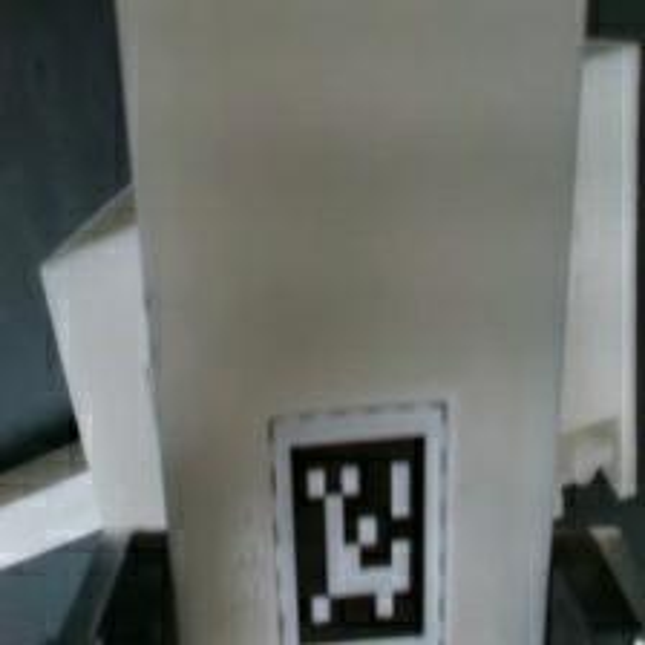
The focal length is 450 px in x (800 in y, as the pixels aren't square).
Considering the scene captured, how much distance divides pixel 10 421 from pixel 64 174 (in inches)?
3.86

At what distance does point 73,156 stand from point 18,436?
0.11 metres

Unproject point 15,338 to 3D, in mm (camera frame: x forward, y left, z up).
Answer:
(262, 179, -7)

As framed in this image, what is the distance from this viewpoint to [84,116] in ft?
0.77

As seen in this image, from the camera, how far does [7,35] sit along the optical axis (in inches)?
9.05

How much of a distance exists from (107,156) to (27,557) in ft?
0.53

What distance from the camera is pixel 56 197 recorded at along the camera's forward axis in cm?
24.5

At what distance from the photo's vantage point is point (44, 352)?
26.3cm

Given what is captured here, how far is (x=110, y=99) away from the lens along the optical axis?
0.762 feet

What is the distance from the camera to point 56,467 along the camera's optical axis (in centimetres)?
27.2

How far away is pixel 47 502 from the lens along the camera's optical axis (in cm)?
27.3

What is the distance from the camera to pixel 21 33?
0.23m

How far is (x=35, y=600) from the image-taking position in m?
0.30

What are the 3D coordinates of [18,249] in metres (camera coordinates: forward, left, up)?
(0.252, 0.170, 0.021)

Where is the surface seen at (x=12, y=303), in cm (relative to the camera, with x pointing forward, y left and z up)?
(25.9, 17.8, 0.4)

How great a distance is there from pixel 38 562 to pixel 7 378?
2.82 inches

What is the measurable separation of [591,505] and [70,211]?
29.8cm

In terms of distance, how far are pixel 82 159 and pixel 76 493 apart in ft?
0.36
